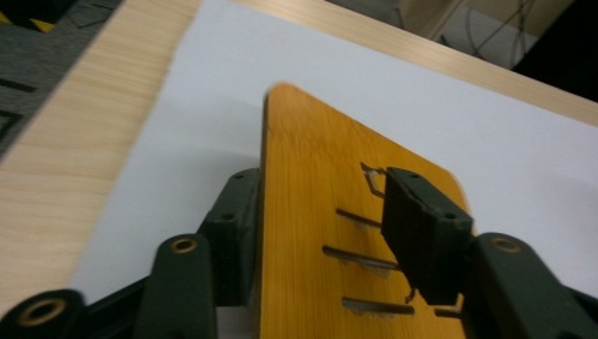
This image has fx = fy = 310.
[request] Out of the surface at x=239, y=311 and the surface at x=55, y=26, which is closer in?
[reply] Out of the surface at x=239, y=311 and the surface at x=55, y=26, closest to the camera is the surface at x=239, y=311.
[request] Out of the coaster seen at x=339, y=233 and the surface at x=495, y=252, which is closer in?
[reply] Out of the coaster seen at x=339, y=233 and the surface at x=495, y=252, closest to the camera is the surface at x=495, y=252.
[request] Out of the surface at x=350, y=225 and the surface at x=28, y=98, which is closer in?
[reply] Out of the surface at x=350, y=225 and the surface at x=28, y=98, closest to the camera is the surface at x=350, y=225.
